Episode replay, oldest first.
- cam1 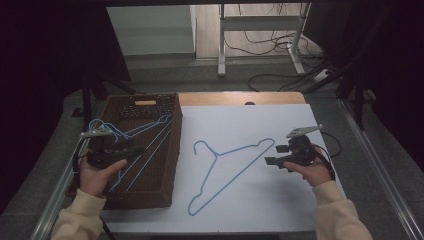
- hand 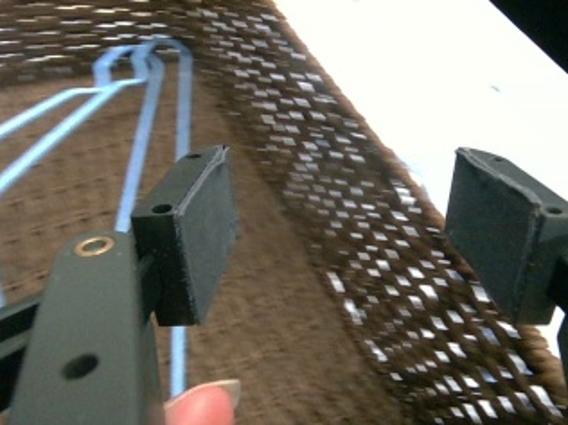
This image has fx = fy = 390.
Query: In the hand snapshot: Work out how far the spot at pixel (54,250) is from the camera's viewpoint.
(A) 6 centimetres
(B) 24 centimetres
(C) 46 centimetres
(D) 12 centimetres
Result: (B) 24 centimetres
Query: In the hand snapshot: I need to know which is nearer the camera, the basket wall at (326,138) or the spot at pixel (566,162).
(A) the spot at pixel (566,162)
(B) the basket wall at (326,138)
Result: (B) the basket wall at (326,138)
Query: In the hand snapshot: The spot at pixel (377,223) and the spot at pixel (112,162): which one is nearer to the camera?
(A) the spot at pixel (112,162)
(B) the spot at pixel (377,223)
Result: (B) the spot at pixel (377,223)
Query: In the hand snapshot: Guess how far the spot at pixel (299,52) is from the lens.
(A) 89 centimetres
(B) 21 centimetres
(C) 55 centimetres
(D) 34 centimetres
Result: (B) 21 centimetres
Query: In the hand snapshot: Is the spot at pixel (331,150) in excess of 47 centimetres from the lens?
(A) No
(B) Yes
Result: (A) No
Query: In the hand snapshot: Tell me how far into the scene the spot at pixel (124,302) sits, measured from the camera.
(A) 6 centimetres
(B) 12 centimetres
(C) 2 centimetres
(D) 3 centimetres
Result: (A) 6 centimetres
